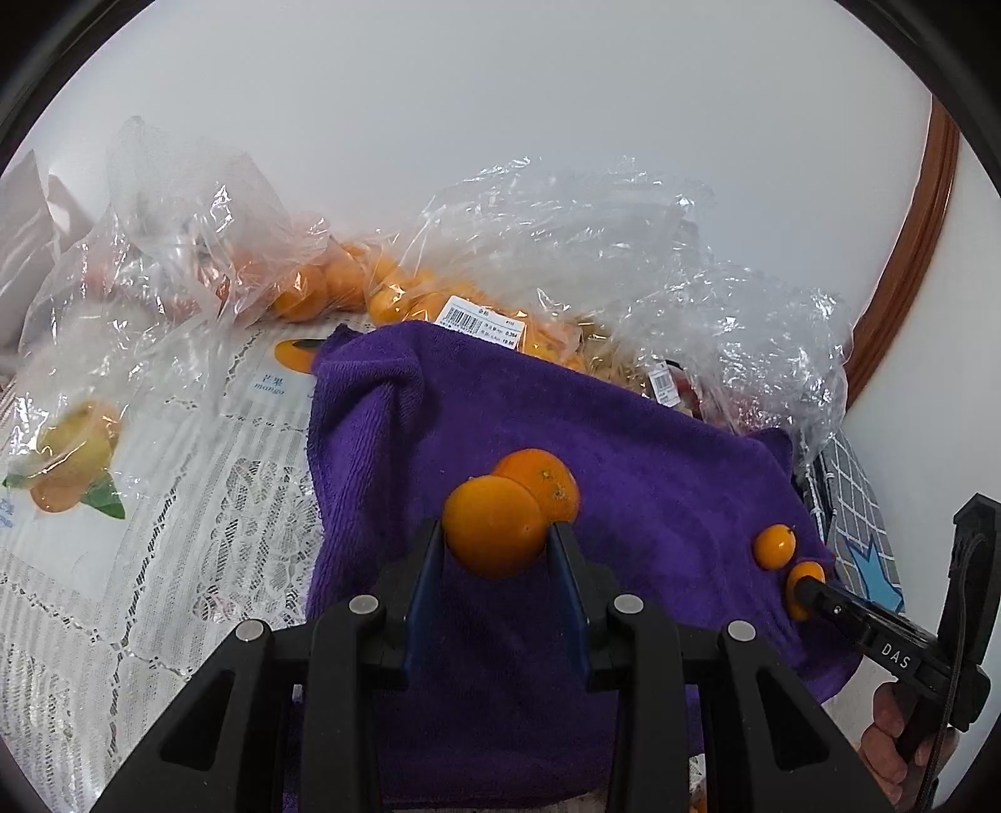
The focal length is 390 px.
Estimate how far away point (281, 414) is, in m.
0.170
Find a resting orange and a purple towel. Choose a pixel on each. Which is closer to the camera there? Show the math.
Resting orange: at (547, 478), depth ≈ 15.7 cm
Purple towel: at (657, 474), depth ≈ 25.0 cm
Comparison: 15.7 < 25.0
Answer: resting orange
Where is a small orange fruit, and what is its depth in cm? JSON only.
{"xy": [492, 522], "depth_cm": 10.8}
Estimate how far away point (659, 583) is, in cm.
17.6
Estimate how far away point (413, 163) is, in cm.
26.2
